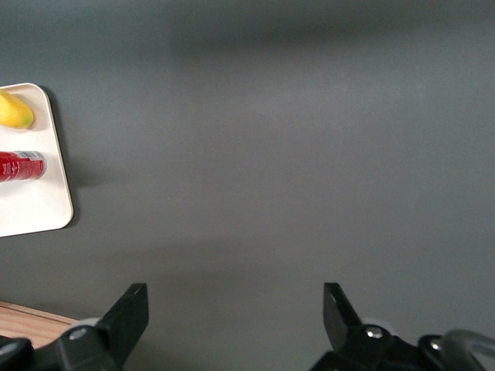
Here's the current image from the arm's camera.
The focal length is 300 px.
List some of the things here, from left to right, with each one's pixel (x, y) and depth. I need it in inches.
red soda can: [14, 165]; 18.9 in
yellow mango: [14, 113]; 19.7 in
brown wooden board: [42, 328]; 21.4 in
white tray: [43, 203]; 21.9 in

